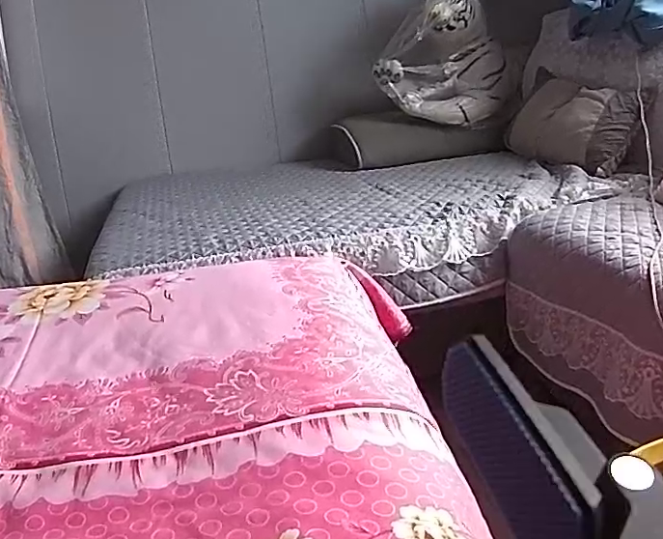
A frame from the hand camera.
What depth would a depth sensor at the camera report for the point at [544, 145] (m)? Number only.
1.72
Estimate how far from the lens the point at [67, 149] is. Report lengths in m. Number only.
1.89
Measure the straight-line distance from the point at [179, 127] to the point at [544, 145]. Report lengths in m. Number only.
1.23
